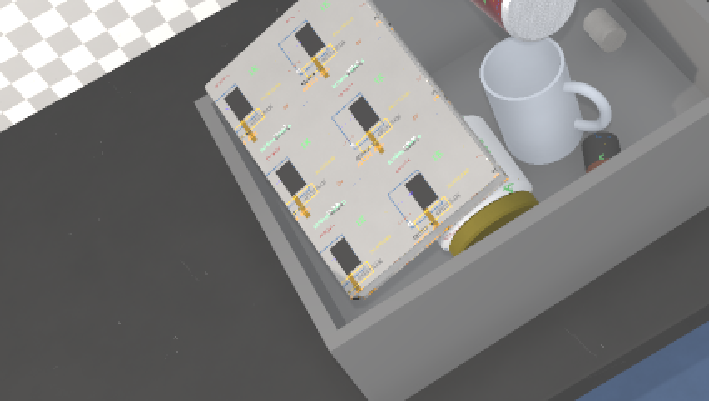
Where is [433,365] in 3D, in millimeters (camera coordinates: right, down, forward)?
(64, 132, 925)

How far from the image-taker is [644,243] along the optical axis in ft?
3.08

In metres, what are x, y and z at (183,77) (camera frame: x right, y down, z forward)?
(-0.179, -0.130, 1.238)

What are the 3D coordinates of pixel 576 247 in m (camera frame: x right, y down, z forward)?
(0.175, 0.037, 0.898)

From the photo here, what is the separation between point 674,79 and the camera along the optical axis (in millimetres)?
1022

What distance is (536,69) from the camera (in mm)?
1018

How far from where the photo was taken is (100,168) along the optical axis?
120.4 cm

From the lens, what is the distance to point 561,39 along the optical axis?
3.582ft

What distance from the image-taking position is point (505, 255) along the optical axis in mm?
863

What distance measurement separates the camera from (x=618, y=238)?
917 mm

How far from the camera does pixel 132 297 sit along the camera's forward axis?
1098mm

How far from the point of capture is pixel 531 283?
906 mm
